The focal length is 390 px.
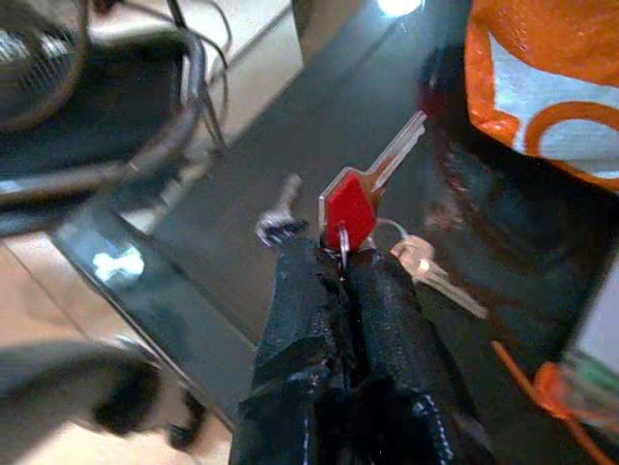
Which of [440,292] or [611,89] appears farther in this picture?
[440,292]

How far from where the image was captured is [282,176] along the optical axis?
241 millimetres

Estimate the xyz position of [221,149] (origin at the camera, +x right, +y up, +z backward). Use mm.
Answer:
(-59, 52, -259)

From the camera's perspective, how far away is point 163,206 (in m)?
0.250

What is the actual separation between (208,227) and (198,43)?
35.8 cm

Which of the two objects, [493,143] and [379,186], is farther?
[493,143]

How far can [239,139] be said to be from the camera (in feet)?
0.853

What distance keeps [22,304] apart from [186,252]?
778 millimetres

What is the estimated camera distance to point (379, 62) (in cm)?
26.6

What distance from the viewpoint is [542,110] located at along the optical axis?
0.611ft

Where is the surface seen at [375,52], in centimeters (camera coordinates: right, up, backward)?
(4.6, 12.1, -27.0)

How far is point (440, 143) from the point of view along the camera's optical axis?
234 millimetres

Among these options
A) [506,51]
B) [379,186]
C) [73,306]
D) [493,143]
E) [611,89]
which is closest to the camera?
[379,186]

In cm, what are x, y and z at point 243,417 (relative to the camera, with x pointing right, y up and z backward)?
(-1.0, -2.9, -6.0)

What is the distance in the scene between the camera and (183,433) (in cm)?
66.8

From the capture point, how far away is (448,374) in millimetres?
61

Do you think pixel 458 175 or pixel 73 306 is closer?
pixel 458 175

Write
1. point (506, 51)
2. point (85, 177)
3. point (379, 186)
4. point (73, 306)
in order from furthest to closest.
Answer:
point (73, 306) → point (85, 177) → point (506, 51) → point (379, 186)

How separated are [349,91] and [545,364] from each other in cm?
19.2

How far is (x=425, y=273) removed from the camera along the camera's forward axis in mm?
200

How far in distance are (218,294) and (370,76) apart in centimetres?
17.3

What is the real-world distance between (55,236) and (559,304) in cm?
29.6

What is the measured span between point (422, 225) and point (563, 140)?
7.7cm
